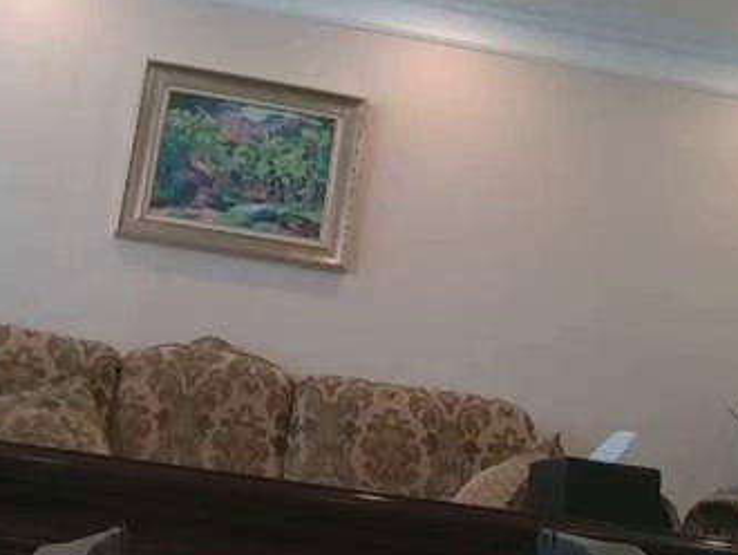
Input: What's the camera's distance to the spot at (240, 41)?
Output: 3.08 metres.
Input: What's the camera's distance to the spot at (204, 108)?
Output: 2.98 metres.
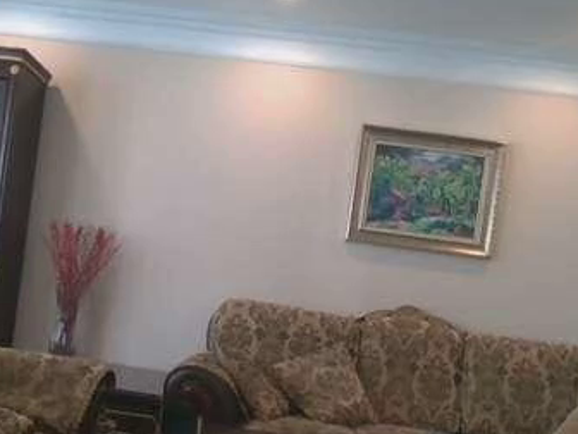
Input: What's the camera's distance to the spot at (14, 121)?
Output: 3.31 metres.
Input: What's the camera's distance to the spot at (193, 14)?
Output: 3.71 metres.
